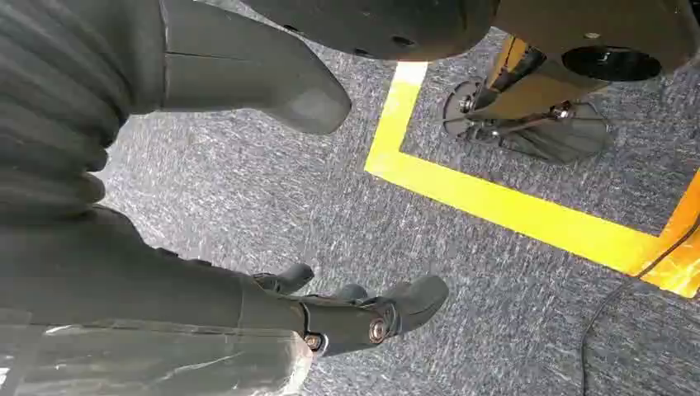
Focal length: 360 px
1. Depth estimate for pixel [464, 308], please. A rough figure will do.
approx. 636 mm
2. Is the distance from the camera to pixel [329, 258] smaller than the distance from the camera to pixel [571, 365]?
no
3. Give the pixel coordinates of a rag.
rag not visible
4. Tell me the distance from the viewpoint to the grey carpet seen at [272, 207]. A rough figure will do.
approx. 903 mm
